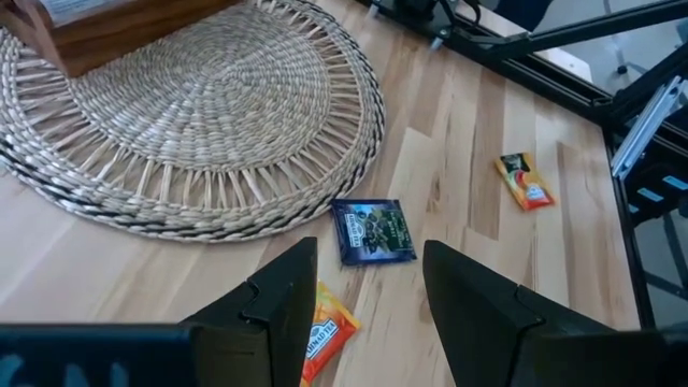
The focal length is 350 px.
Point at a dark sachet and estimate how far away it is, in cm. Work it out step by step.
Position in the image: (372, 229)
Edges: (372, 199), (375, 264)
Apparent span = √((375 - 372)² + (264 - 199)²) = 65 px
True span ≈ 6.4 cm
Distance = focal length × true span / apparent span = 350 × 6.4 / 65 = 34.5 cm
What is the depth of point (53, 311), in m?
0.22
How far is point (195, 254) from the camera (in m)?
0.27
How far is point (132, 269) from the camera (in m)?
0.25
